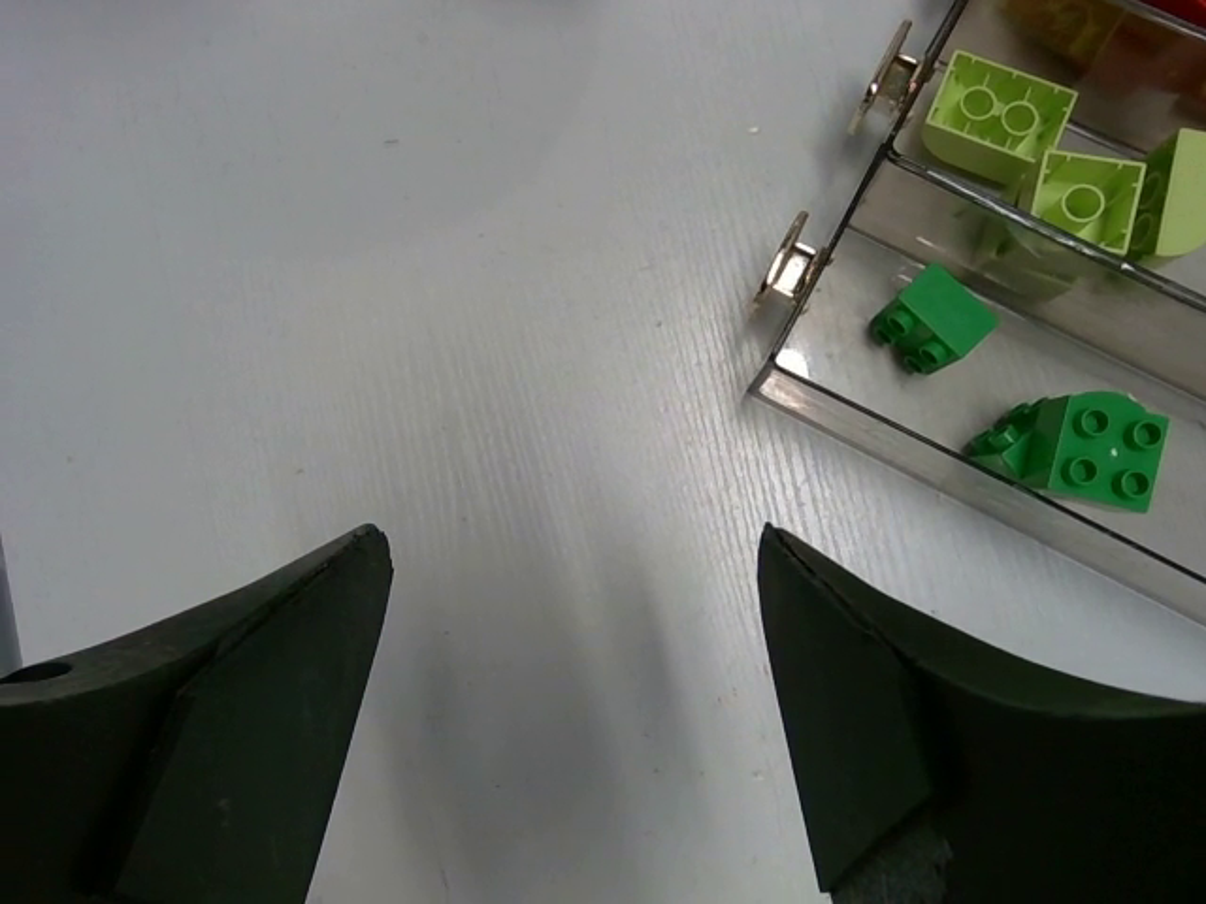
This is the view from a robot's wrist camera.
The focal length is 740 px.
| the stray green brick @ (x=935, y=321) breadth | 3.5 centimetres. |
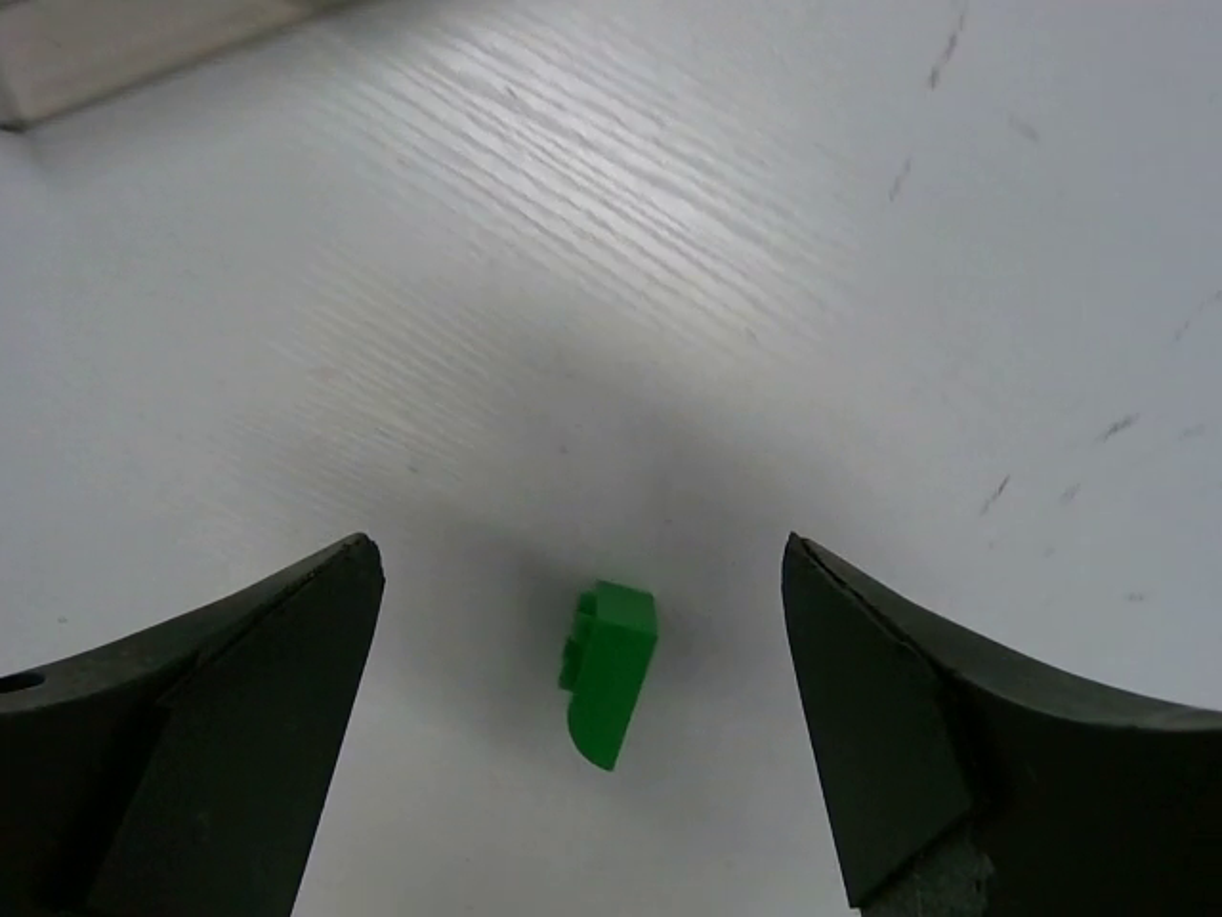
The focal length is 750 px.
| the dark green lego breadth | 2.5 centimetres. |
